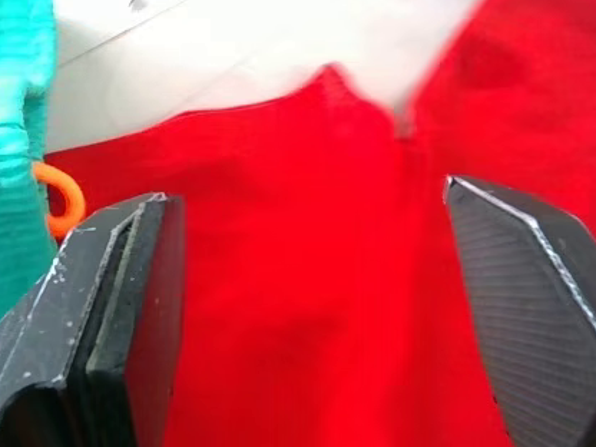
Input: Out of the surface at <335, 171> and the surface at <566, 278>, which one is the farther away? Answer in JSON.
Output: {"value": "surface at <335, 171>"}
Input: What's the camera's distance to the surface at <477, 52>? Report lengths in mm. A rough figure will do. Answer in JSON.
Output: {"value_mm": 249}
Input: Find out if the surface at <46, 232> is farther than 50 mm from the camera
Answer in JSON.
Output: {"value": true}
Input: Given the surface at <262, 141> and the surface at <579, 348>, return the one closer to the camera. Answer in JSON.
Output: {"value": "surface at <579, 348>"}
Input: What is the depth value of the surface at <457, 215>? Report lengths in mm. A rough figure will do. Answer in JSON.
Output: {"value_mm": 102}
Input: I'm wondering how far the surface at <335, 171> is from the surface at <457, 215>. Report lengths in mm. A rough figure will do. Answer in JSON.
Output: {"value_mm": 90}
